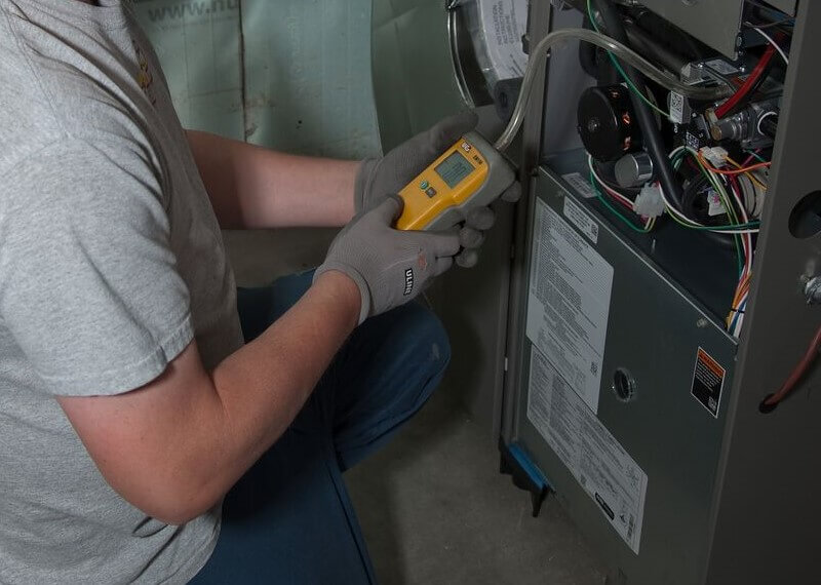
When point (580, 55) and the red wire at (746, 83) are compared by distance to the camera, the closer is the red wire at (746, 83).
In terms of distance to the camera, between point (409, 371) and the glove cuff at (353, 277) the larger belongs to point (409, 371).
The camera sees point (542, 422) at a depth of 264 cm.
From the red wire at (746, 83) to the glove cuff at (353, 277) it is 55 cm.
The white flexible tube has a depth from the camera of 211 cm.
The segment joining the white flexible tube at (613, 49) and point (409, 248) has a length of 37 cm.
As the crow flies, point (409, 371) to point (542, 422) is 29 cm.
